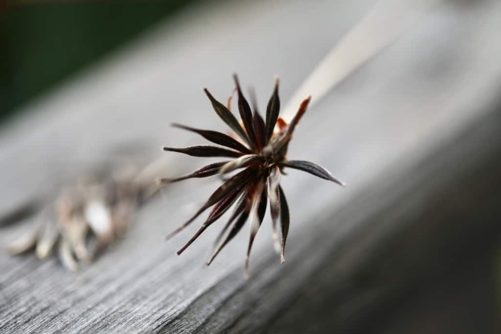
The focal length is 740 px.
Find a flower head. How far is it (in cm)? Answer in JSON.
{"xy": [255, 170], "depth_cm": 6.9}
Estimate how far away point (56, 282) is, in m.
0.08
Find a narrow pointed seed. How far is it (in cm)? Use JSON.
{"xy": [256, 218], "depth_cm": 6.6}
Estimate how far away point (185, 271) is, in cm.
7.8
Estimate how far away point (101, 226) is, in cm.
8.9
